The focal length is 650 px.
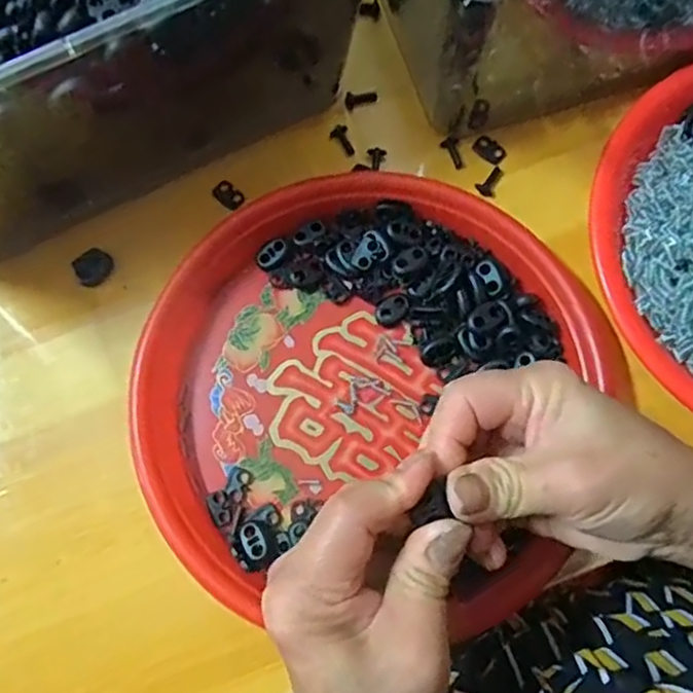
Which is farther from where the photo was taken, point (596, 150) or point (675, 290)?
point (596, 150)

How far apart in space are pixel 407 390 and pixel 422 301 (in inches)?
1.92

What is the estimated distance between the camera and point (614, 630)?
32.4cm

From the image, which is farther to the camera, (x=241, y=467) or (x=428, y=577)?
(x=241, y=467)

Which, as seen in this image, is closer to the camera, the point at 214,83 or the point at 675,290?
the point at 675,290

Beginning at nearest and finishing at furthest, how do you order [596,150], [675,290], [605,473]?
1. [605,473]
2. [675,290]
3. [596,150]

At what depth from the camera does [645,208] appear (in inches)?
14.07

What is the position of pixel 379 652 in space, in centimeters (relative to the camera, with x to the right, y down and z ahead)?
(1.1, 10.4, 22.2)

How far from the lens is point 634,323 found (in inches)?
13.43

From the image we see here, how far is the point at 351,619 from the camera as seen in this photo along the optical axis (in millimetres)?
225

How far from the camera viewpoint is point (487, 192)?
0.38 meters

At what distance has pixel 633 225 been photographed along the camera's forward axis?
1.170 ft

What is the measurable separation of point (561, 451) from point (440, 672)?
90mm

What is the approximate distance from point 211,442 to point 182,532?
5.1 cm

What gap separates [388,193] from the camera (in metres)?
0.36

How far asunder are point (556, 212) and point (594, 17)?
110 mm

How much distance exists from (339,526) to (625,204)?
10.00 inches

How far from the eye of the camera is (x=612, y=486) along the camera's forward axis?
236 mm

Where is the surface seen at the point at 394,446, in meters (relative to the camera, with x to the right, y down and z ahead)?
(0.025, 0.053, 0.344)

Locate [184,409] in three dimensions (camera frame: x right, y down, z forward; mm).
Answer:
(-87, 34, 352)

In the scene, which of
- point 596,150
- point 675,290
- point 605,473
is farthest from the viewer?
point 596,150

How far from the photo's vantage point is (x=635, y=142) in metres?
0.37

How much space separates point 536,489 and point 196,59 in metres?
0.30
